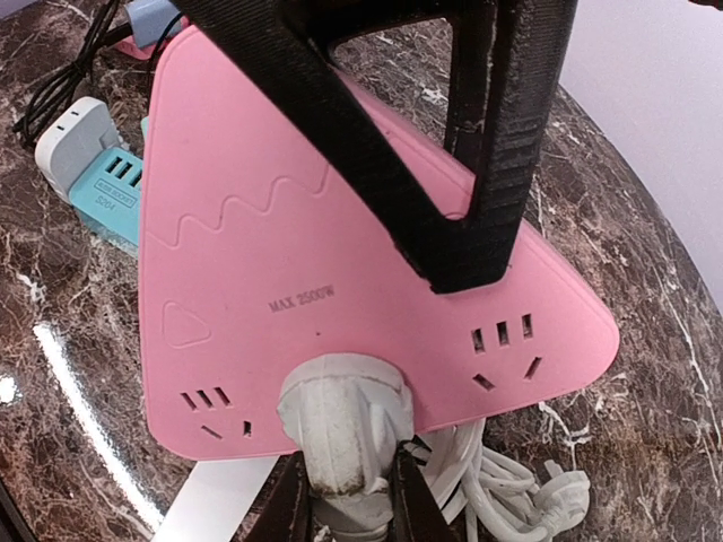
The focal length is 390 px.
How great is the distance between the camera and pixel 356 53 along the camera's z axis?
344 mm

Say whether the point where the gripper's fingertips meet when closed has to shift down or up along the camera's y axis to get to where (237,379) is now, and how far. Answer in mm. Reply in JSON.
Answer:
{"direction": "up", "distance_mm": 23}

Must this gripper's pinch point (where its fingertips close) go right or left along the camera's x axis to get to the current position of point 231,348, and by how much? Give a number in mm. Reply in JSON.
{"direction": "left", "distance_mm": 31}

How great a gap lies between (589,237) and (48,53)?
22.52 inches

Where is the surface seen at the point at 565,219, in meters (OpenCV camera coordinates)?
(0.208, -0.051, 0.335)

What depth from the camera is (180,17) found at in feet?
0.844

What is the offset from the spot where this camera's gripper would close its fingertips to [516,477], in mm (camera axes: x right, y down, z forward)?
(102, 75, 108)

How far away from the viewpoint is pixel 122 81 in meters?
0.265

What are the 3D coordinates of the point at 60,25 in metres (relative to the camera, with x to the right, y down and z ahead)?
(-0.311, -0.264, 0.273)

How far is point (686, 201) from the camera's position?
401 mm

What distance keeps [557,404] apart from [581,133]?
1.115 feet

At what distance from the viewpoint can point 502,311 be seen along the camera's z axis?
8.4 cm

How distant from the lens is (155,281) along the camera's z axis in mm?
86

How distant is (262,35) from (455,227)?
0.047m

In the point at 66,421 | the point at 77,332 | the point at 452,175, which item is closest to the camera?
the point at 452,175

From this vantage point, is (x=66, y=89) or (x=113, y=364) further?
(x=66, y=89)

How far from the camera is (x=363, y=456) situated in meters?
0.076

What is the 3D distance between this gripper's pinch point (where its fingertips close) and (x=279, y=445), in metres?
0.027

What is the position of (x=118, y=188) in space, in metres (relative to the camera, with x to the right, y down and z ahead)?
(-0.140, -0.050, 0.200)

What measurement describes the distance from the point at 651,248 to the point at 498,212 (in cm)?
45.1

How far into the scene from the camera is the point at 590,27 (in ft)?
1.260

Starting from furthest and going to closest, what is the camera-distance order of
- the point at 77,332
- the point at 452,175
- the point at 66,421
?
the point at 77,332
the point at 66,421
the point at 452,175

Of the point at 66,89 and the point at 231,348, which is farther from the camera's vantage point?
the point at 66,89

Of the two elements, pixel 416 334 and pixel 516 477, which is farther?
pixel 516 477

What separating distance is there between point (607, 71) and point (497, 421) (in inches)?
19.05

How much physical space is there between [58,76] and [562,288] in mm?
347

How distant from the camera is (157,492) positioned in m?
0.174
